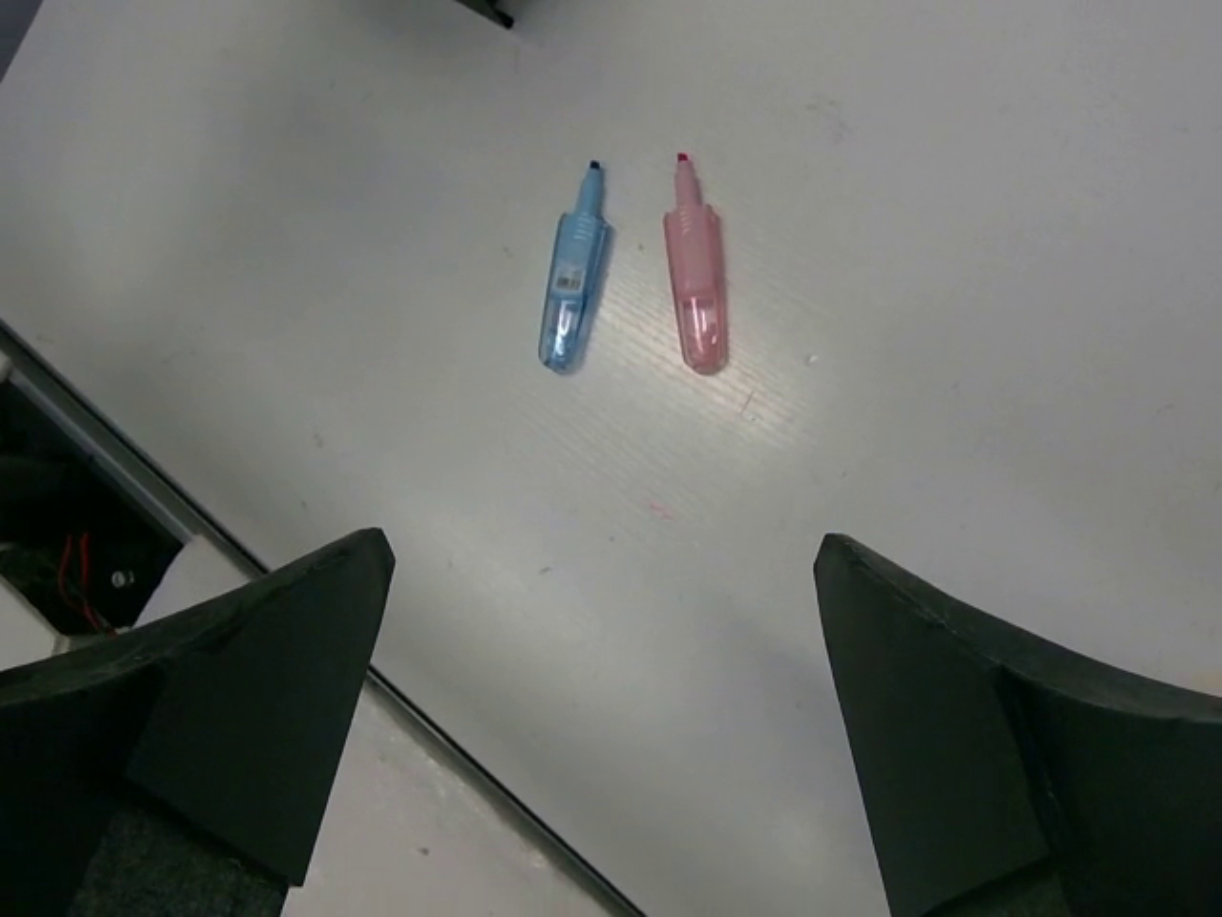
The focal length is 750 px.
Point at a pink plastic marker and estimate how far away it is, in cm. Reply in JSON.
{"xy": [694, 228], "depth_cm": 38.1}
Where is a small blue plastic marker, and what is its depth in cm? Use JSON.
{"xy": [583, 230], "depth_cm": 39.5}
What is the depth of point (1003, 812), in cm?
7.6
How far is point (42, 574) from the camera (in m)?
0.50
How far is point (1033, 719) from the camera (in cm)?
7.0
